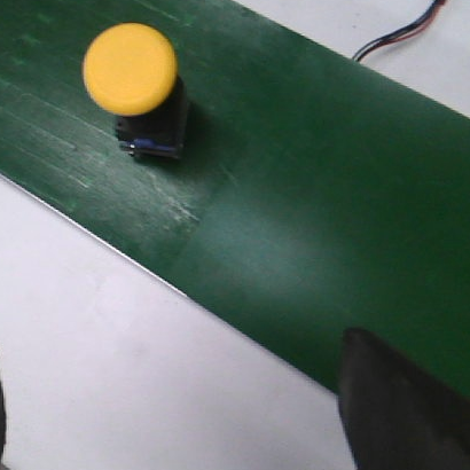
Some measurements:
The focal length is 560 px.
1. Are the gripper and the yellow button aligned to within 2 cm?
nope
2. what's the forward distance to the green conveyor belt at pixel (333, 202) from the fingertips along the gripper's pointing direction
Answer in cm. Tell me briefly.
Approximately 16.7 cm.
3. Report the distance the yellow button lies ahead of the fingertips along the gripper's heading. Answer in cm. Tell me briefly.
12.9 cm ahead.
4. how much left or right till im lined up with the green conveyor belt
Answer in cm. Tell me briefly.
My estimate is 7.8 cm right.
